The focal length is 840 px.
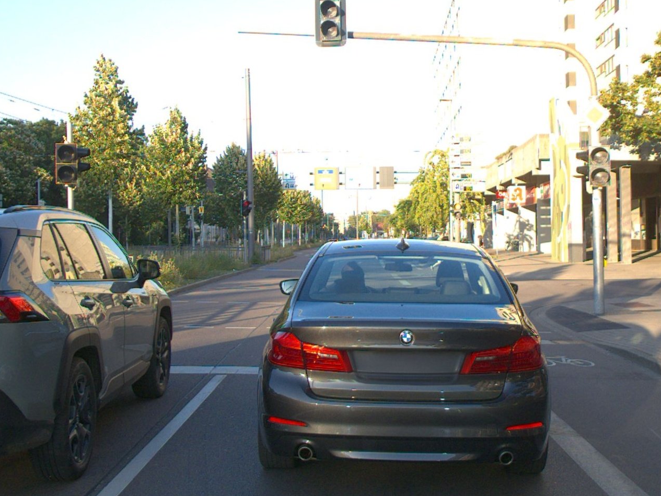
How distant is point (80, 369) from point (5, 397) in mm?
810

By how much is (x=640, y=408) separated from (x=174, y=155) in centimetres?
2877

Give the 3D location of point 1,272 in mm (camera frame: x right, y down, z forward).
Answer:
(-1754, 121, 4562)

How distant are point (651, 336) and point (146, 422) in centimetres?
811

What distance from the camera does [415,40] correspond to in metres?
16.6

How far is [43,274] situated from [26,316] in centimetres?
47

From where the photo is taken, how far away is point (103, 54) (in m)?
26.4

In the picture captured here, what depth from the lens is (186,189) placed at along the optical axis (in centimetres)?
3523

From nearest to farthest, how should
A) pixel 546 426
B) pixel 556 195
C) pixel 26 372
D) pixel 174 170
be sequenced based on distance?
pixel 546 426
pixel 26 372
pixel 174 170
pixel 556 195

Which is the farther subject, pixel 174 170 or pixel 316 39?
pixel 174 170

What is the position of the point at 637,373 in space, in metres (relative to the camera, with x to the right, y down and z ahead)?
(3.47, 1.35, 9.45)

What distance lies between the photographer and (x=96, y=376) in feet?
18.7

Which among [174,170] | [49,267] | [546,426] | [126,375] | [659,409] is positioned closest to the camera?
[546,426]

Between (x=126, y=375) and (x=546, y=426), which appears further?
(x=126, y=375)

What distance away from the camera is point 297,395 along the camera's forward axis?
4603mm

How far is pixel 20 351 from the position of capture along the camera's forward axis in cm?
454

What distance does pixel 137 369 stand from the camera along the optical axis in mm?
6907

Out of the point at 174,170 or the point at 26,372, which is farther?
the point at 174,170

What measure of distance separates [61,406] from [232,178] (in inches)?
1851

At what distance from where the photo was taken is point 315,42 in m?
16.5

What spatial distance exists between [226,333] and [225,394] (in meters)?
5.02

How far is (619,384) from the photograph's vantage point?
8.88 meters

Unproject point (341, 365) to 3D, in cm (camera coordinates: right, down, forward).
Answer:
(6, 61, 462)
